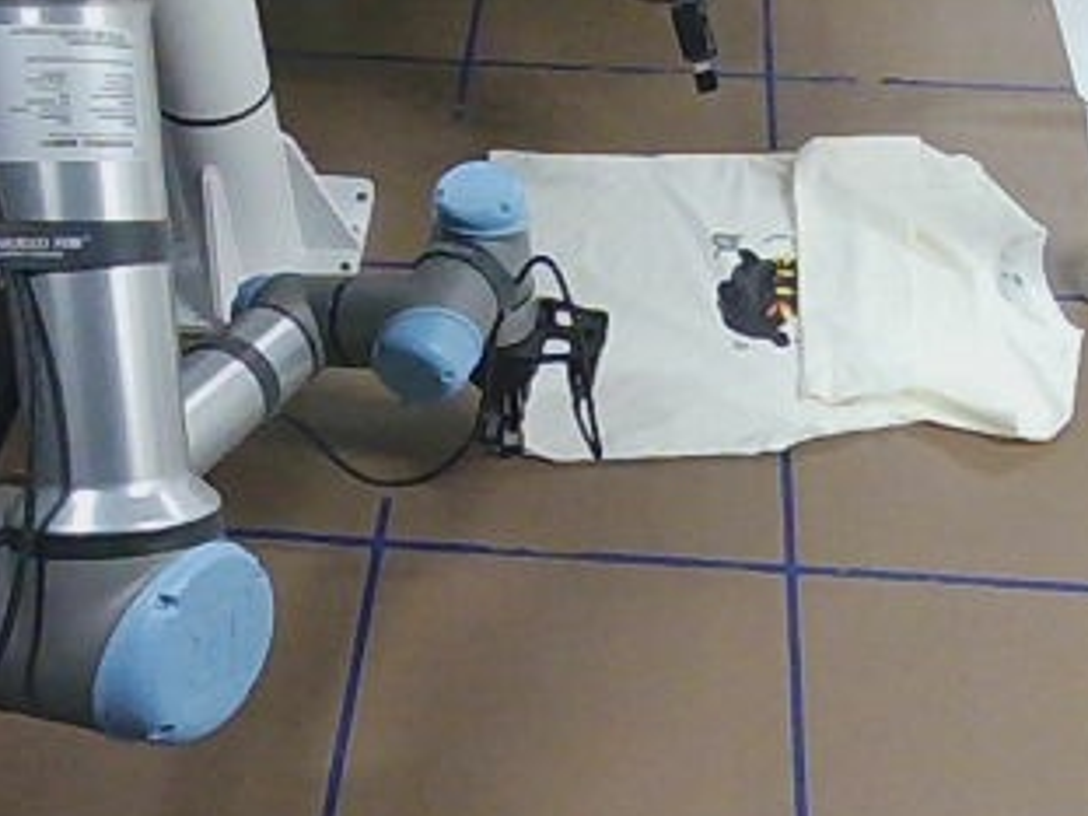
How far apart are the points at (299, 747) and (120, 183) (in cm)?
58.6
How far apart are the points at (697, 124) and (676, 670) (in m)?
0.810
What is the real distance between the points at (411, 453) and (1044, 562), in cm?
63.1
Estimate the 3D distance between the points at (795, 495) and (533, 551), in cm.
27.0
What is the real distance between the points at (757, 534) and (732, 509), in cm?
3.6
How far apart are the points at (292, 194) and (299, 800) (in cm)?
68.1
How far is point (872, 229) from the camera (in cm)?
150.6
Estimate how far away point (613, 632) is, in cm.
119.5
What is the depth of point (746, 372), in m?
1.374
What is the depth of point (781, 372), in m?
1.376
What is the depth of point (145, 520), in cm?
68.1
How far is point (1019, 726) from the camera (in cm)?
114.2
